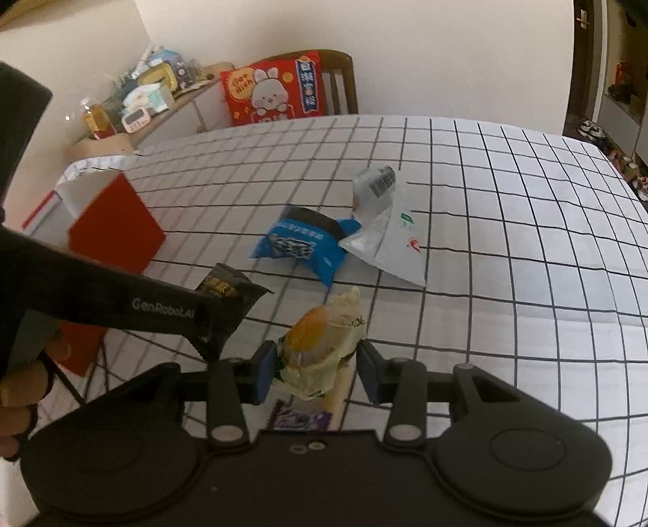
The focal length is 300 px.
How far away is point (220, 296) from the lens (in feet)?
0.61

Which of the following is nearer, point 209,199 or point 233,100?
point 209,199

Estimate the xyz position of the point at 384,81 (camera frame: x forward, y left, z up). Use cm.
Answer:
(86.5, -21.9, 67.2)

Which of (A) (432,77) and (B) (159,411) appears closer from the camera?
(B) (159,411)

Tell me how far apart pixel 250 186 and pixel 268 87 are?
0.69 metres

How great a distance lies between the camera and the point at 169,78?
0.80 meters

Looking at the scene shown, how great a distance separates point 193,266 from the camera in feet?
0.96

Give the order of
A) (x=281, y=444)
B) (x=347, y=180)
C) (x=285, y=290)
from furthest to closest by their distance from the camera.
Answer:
(x=347, y=180) > (x=285, y=290) > (x=281, y=444)

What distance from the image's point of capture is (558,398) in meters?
0.14

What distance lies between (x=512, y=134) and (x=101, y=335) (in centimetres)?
58.8

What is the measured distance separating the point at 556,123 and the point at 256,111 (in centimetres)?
109.5

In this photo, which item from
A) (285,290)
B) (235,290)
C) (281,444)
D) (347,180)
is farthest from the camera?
(347,180)

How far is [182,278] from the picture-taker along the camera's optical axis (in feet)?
0.94

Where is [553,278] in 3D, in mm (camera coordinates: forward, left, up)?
(200, -197, -1)

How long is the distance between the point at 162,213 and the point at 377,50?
34.40 inches

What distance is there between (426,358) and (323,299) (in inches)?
3.58

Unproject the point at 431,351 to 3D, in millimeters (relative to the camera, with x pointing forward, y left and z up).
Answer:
(193, -76, -50)

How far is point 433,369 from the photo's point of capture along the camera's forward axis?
18.5 centimetres

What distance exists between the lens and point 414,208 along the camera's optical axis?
0.28 meters

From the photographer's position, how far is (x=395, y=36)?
718 millimetres

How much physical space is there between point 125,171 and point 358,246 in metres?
0.60

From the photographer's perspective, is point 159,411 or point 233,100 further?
point 233,100

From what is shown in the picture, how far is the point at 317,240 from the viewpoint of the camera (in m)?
0.23
